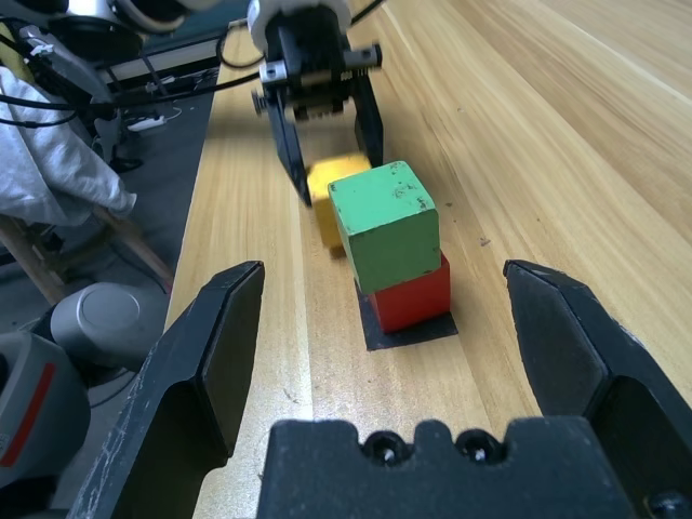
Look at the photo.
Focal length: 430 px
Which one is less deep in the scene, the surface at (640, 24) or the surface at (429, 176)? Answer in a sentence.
Weighing the surface at (640, 24) against the surface at (429, 176) for camera distance, the nearer is the surface at (429, 176).
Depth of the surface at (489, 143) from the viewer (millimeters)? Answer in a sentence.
By my estimate, the surface at (489, 143) is 336 millimeters from the camera.
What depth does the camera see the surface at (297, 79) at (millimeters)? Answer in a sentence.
From where the picture was taken, the surface at (297, 79) is about 283 millimeters away.
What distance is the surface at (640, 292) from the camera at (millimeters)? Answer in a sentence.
In this image, the depth of the surface at (640, 292) is roughly 221 millimeters.
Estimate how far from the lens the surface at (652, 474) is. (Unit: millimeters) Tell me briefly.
The depth of the surface at (652, 474) is 70 millimeters.
